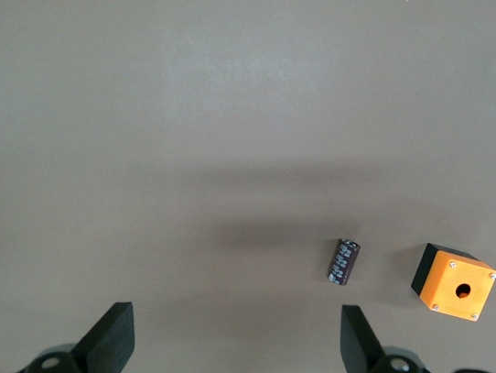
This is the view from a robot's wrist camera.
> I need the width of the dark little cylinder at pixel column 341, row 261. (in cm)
Roughly 3.2 cm
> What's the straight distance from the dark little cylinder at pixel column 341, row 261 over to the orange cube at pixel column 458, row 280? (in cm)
Roughly 15.6 cm
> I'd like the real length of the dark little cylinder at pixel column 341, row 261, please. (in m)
Roughly 0.066 m
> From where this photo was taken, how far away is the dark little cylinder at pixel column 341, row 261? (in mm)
Roughly 505 mm
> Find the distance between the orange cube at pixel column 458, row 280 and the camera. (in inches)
Roughly 18.7 in
